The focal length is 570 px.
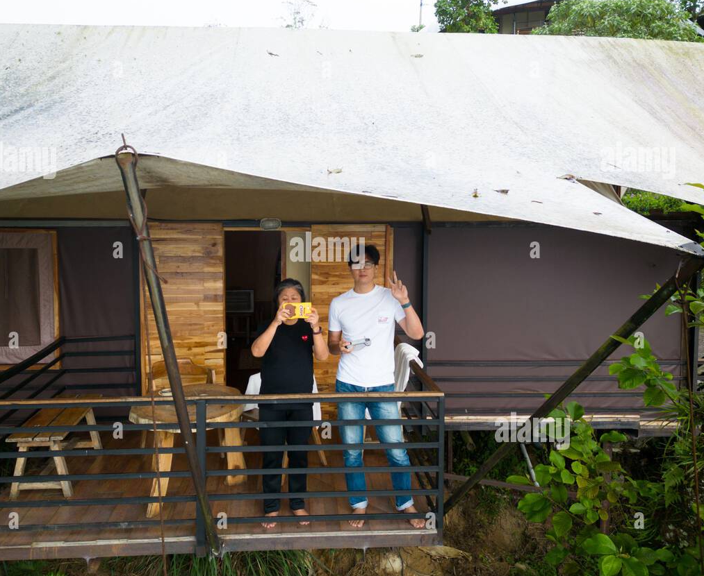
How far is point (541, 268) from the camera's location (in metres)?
5.74

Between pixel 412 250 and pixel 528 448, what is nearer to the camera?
pixel 412 250

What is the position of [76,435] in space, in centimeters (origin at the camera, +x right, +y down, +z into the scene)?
(-238, 127, 480)

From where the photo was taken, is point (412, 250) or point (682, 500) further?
point (412, 250)

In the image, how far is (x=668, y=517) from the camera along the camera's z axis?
2.91 m

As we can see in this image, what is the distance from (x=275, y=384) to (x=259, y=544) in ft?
3.26

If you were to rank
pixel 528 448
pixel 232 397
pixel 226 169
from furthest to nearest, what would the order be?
1. pixel 528 448
2. pixel 232 397
3. pixel 226 169

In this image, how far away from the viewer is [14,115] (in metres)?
3.41

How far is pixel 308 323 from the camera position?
3620mm

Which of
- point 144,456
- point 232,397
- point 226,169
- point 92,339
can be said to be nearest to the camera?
point 226,169

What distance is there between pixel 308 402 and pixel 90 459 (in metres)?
2.22

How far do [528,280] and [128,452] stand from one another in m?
4.05

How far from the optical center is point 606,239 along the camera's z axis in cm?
571

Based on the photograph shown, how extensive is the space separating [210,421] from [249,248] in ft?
19.1

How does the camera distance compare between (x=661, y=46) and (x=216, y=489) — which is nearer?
(x=216, y=489)

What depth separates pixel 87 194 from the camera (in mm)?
5247

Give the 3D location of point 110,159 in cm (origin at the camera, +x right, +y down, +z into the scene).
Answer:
(-110, -58, 252)

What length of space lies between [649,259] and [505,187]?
11.9 ft

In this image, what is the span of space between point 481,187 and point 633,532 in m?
2.09

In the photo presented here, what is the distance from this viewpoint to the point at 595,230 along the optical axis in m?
2.59

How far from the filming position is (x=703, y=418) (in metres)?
2.83

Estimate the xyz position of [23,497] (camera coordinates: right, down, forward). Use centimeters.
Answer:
(-236, 151, 397)

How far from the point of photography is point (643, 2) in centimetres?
1356
